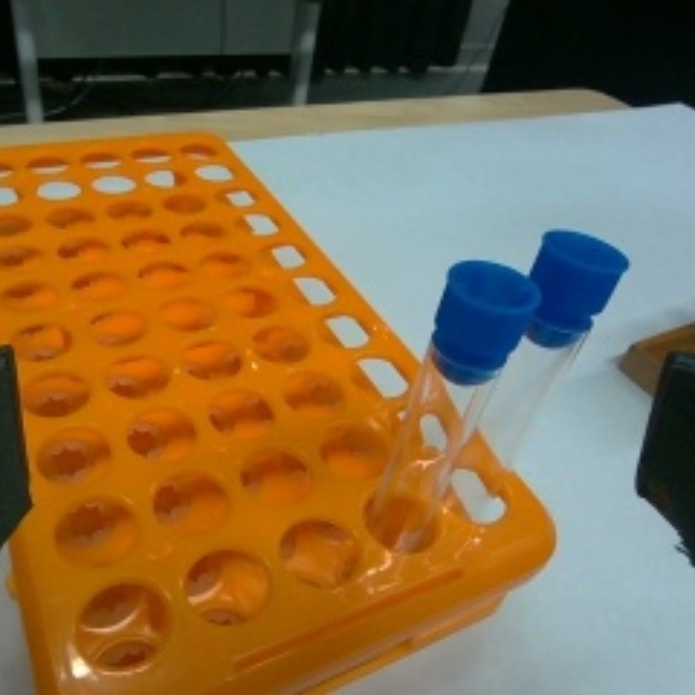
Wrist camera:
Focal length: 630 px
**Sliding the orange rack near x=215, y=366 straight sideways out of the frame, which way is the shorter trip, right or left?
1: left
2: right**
1

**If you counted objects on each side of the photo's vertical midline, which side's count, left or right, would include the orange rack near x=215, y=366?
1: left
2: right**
1

